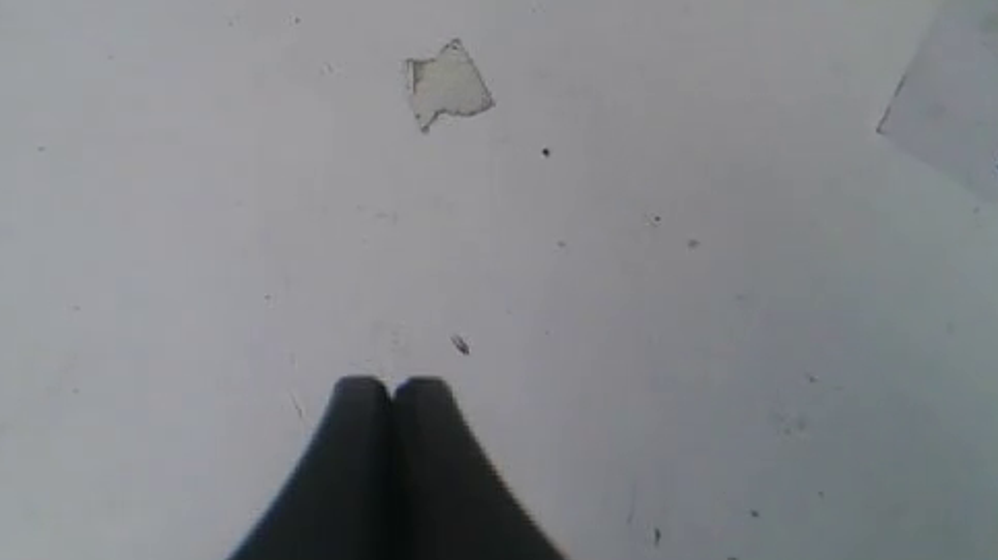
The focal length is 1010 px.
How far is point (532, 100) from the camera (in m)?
0.258
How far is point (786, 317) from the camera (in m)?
0.238
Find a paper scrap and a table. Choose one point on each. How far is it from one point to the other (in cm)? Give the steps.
Paper scrap: at (447, 89), depth: about 26.0 cm
Table: at (32, 145), depth: about 25.3 cm
Gap across the image: about 10.5 cm
Depth gap = 26.0 - 25.3 = 0.7 cm
Straight-line distance = sqrt(gap across the image^2 + depth gap^2) = sqrt(10.5^2 + 0.7^2) = 10.5 cm
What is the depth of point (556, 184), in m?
0.250
